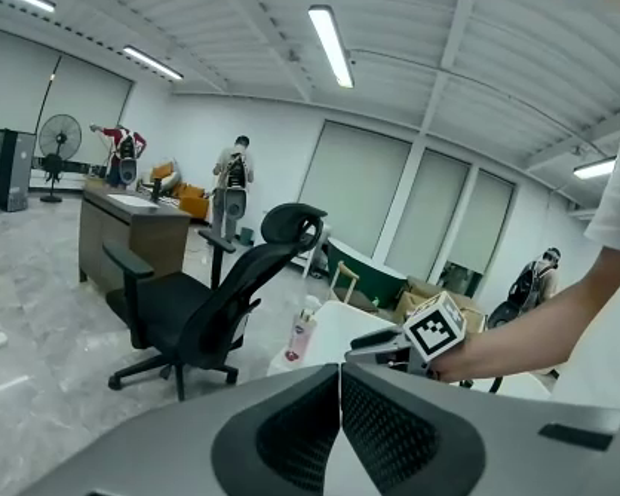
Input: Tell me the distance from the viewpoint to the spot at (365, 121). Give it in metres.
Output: 3.28 metres
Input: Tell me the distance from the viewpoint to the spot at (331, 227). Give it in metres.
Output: 3.59 metres
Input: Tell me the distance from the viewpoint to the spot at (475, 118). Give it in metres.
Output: 2.21 metres
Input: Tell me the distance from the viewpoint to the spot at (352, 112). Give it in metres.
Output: 3.16 metres
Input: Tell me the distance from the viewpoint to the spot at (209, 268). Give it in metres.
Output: 2.55 metres
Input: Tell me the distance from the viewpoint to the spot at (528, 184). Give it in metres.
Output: 2.48 metres
